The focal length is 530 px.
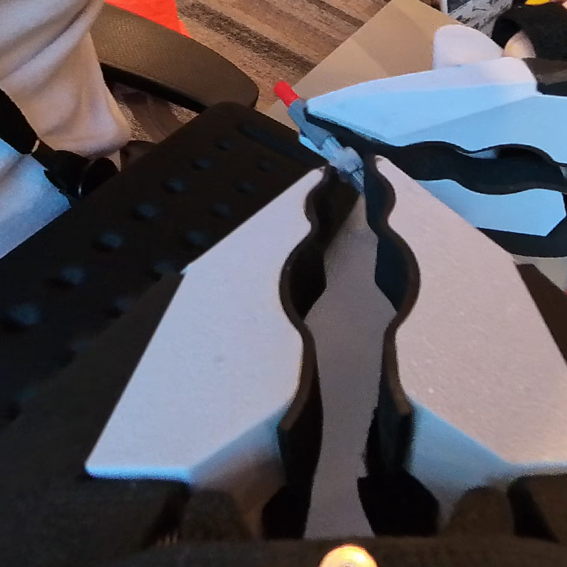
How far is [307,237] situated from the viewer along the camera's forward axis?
103 millimetres

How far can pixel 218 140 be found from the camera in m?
0.28

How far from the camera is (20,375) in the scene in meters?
0.19

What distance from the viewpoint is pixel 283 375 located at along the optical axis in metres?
0.08

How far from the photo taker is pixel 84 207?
23.2 cm
